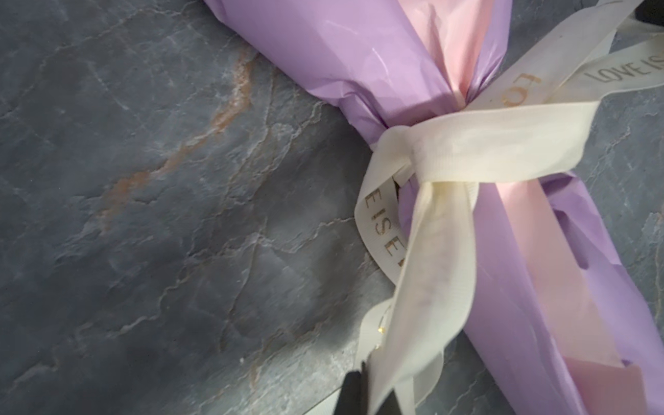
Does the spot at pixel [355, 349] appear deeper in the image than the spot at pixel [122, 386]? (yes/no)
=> yes
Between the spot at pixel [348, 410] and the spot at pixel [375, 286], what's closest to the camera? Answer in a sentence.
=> That would be the spot at pixel [348, 410].
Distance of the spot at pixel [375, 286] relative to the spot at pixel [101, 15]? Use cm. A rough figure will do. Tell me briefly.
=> About 16 centimeters, straight-line.
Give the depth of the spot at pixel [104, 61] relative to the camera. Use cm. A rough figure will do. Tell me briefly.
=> Close to 14 centimeters.
